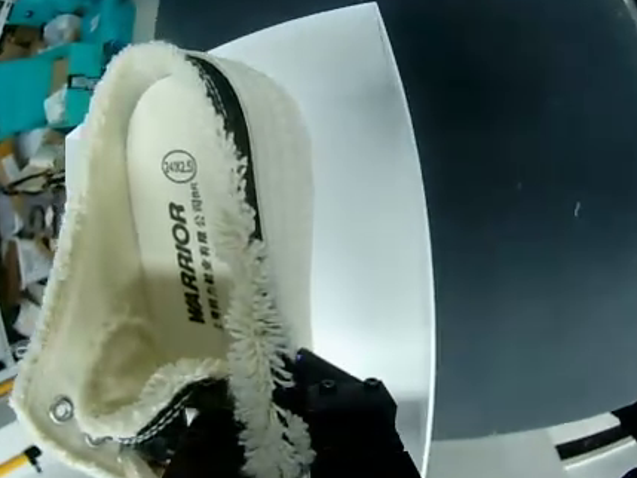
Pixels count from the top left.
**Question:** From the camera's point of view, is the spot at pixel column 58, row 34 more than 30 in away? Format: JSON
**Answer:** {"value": true}

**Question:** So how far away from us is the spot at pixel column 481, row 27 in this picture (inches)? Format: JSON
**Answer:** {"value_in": 9.4}

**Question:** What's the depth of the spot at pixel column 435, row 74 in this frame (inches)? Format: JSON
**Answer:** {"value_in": 10.3}

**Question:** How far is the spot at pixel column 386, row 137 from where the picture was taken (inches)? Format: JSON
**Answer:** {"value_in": 11.1}

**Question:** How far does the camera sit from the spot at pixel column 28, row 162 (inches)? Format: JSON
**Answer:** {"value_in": 40.8}

